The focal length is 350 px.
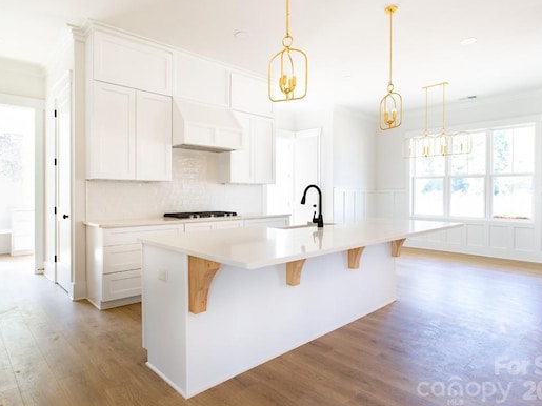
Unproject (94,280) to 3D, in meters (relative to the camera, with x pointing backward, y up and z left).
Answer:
(-3.56, -0.81, 1.84)

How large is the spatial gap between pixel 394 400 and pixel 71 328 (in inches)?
101

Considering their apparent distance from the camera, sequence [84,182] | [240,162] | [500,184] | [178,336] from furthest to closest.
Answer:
1. [500,184]
2. [240,162]
3. [84,182]
4. [178,336]

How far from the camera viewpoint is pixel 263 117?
5119mm

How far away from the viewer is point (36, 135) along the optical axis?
4.75 m

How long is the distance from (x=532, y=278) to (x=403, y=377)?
369cm

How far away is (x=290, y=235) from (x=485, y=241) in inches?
214

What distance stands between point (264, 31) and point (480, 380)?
3.55m

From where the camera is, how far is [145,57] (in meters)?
3.86

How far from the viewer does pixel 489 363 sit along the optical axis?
2.33 m

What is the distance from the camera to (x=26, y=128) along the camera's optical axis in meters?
6.76

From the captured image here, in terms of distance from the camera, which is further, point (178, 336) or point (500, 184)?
point (500, 184)

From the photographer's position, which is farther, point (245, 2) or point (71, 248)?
point (71, 248)

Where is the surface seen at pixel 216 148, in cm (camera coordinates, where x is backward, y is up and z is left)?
(-452, 71, 72)

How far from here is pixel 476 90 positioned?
19.0 feet

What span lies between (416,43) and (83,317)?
14.8 feet

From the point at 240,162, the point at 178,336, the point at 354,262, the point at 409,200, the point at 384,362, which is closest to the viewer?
the point at 178,336

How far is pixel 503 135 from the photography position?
617 centimetres

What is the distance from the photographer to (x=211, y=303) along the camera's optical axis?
2006mm

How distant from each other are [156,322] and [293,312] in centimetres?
96

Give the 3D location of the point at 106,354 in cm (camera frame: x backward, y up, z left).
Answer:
(-241, -107, 116)

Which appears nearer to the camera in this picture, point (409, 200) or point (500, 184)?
point (500, 184)

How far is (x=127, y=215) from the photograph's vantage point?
403 cm
